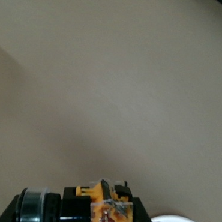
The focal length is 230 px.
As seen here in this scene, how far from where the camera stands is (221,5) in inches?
19.41

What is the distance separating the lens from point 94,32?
499mm

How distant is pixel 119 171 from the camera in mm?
481

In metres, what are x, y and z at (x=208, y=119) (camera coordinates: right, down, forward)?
(0.196, 0.018, 0.480)

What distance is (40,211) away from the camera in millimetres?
120

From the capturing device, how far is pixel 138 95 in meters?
0.488

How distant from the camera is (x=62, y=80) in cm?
49.5

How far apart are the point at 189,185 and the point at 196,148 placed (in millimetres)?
77

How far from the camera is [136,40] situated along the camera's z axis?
49.5cm

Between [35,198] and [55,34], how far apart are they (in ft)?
1.445

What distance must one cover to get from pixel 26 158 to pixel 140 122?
10.04 inches

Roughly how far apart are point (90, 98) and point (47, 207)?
14.83 inches

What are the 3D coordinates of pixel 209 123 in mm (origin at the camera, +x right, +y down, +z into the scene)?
(198, 25, 480)

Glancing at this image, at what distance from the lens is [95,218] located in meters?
0.121

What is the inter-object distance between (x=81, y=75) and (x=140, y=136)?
0.176m

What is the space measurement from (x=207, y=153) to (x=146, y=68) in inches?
8.37

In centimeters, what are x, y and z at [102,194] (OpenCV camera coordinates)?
(-0.5, 4.8, 13.0)

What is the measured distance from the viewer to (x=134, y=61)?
0.492 meters
